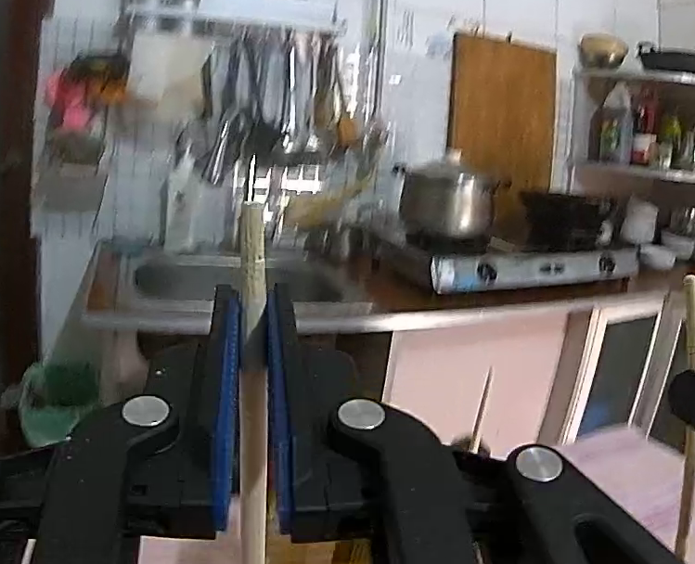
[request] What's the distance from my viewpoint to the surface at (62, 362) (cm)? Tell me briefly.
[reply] In camera coordinates, the surface at (62, 362) has a depth of 150.7 cm.
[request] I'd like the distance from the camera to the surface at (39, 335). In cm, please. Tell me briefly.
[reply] From the lens, the surface at (39, 335) is about 147.8 cm away.
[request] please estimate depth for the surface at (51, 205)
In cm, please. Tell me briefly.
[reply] The estimated depth of the surface at (51, 205) from the camera is 138.0 cm.
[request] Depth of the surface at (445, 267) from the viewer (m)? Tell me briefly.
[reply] The surface at (445, 267) appears at a camera distance of 1.268 m.
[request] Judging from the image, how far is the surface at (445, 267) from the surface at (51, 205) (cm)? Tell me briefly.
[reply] As the crow flies, the surface at (445, 267) to the surface at (51, 205) is 102.4 cm.
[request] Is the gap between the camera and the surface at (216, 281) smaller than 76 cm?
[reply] No.
